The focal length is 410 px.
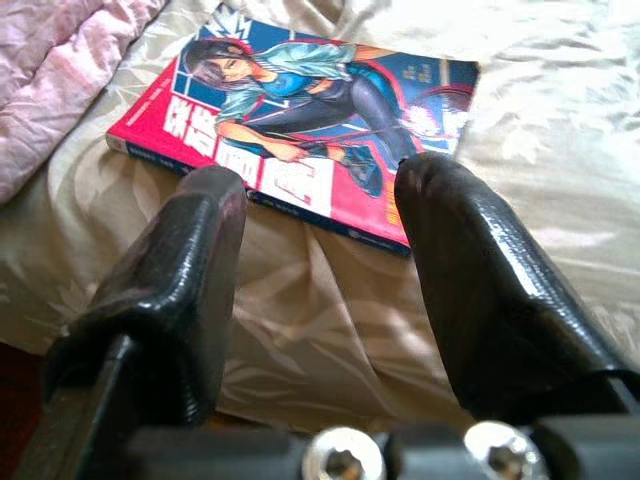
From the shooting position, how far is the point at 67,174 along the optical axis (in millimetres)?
255

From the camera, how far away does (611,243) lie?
0.23 metres

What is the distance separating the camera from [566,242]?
0.752 ft

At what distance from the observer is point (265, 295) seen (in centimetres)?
23.4

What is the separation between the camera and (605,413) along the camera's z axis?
59 mm

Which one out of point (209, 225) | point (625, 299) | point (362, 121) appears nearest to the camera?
point (209, 225)

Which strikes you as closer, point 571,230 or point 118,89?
point 571,230

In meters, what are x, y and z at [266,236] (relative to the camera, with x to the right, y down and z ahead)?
(-0.030, 0.000, 0.235)

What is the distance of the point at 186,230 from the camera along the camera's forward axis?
63 millimetres

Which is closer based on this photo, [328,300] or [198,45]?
[328,300]

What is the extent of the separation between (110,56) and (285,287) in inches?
8.60

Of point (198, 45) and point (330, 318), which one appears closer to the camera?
point (330, 318)

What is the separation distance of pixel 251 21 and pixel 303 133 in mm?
126

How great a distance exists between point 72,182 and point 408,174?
0.24m

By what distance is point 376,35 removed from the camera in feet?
1.06

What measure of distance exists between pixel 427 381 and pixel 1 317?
352mm

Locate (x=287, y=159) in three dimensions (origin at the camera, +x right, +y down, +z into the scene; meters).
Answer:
(-0.018, -0.047, 0.246)

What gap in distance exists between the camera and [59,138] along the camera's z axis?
0.26 m

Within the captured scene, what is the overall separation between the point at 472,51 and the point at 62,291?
355 mm

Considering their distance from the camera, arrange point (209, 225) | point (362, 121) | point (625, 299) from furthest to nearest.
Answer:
1. point (362, 121)
2. point (625, 299)
3. point (209, 225)

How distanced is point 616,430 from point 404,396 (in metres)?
0.21

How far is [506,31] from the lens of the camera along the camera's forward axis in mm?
336

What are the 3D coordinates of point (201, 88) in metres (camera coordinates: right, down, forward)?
(-0.080, -0.103, 0.278)
